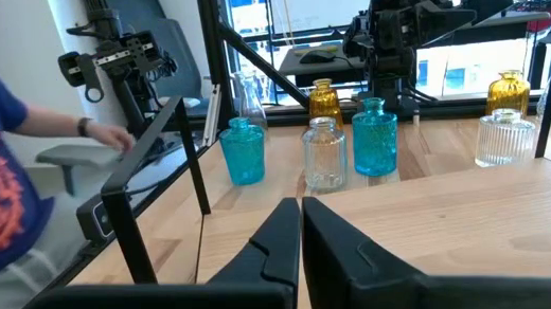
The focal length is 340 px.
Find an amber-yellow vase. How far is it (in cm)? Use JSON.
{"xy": [510, 89], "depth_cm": 58.7}
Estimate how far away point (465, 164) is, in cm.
50.0
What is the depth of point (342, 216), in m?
0.343
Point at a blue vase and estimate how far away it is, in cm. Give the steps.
Location: (373, 122)
Endpoints: (375, 98), (375, 176)
Size in the image = 176 - 98 = 78 px
Real size ≈ 11.4 cm
Depth = focal length × real size / size in the image = 340 × 11.4 / 78 = 49.7 cm
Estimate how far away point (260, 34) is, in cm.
338.1
